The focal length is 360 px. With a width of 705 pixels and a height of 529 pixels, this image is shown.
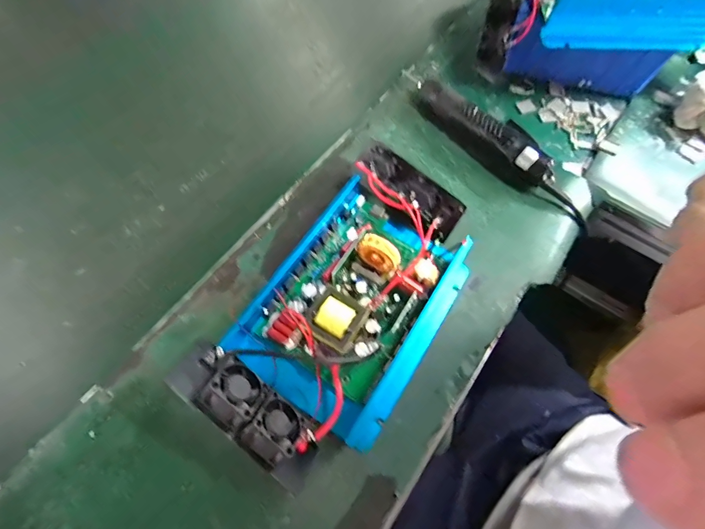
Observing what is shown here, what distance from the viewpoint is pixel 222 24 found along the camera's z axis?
43.36 inches

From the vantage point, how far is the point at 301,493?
0.30 m

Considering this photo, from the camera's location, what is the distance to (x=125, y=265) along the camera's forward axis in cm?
120.9

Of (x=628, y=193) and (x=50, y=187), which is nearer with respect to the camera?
(x=628, y=193)

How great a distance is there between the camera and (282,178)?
1.42 m

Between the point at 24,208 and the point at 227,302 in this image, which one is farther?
the point at 24,208

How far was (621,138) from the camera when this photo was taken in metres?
0.47

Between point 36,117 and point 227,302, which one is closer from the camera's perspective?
point 227,302

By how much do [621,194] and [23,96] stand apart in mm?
1389

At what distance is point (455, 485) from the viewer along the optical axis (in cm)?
46.7

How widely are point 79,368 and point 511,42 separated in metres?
1.26

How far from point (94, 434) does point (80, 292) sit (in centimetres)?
98.4

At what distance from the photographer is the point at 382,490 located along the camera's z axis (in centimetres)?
32.3

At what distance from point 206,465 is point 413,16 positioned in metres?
1.60

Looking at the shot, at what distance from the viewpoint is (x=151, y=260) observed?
4.092 ft

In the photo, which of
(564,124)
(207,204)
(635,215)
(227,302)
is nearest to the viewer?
(227,302)

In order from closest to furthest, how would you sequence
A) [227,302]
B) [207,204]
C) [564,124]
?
[227,302], [564,124], [207,204]

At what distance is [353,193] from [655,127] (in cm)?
43.3

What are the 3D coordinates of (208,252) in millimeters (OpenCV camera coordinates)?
(-537, -46, 1341)

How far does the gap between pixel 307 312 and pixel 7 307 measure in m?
1.06

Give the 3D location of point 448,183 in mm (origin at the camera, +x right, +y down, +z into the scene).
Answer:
(119, -100, 448)

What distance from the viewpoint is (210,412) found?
26.8cm

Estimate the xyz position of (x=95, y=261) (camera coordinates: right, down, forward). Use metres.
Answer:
(-0.827, -0.009, 1.158)
